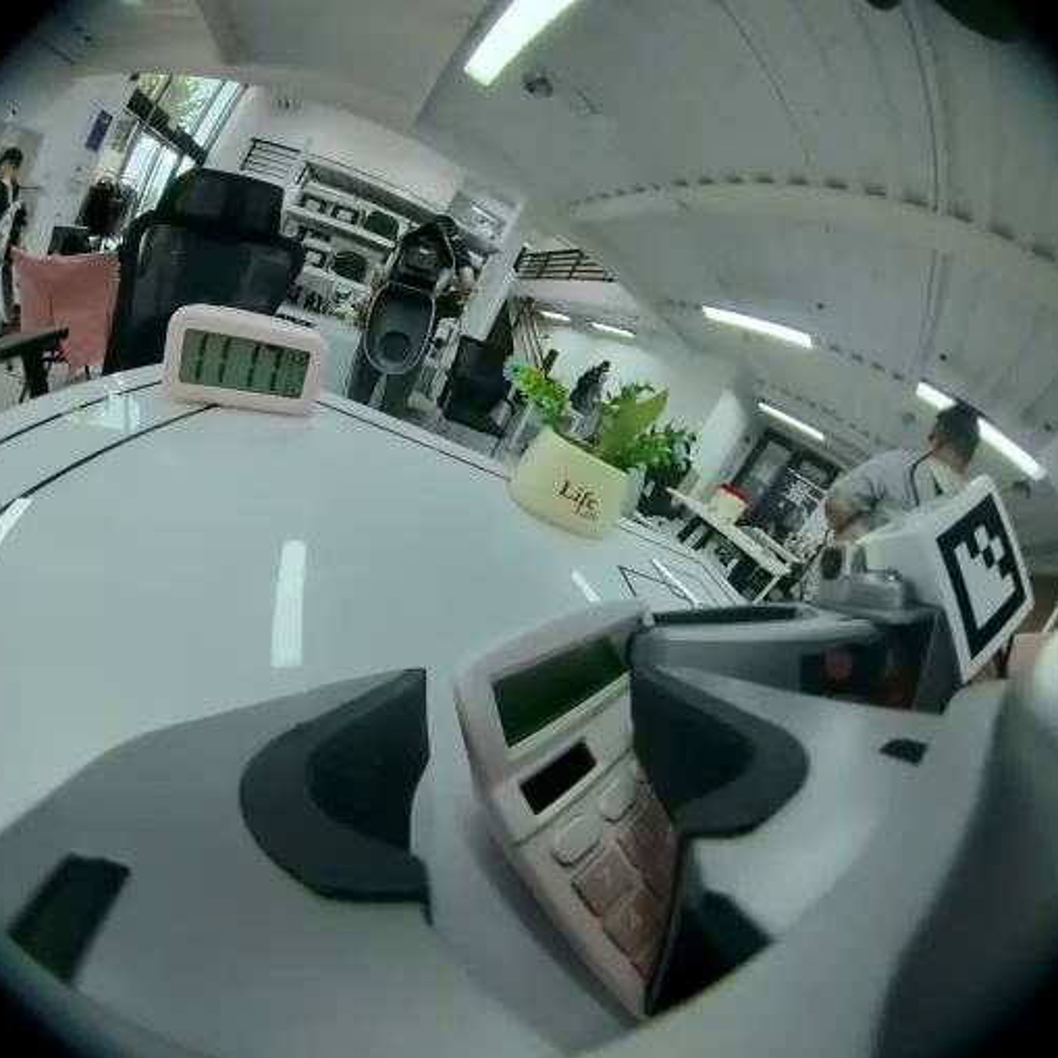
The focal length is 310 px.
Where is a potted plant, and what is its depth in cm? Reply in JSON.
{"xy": [570, 483], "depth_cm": 29.7}
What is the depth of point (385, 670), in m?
0.112
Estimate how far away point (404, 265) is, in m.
1.248
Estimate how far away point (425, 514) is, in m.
0.221
